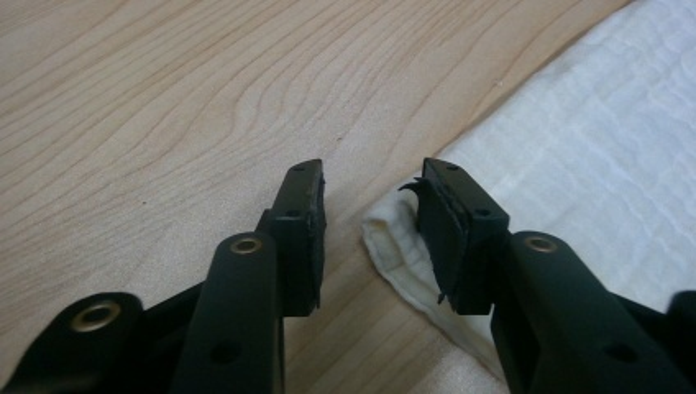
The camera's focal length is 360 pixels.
* **the cloth at (591, 155) z distance from camera:** 12.3 cm
* **closest to lens, the surface at (422, 227) or the surface at (394, 63):** the surface at (422, 227)
* **the surface at (619, 293) depth (from camera):** 10.7 cm
* **lens-to-surface at (120, 240) distance:** 10.6 cm
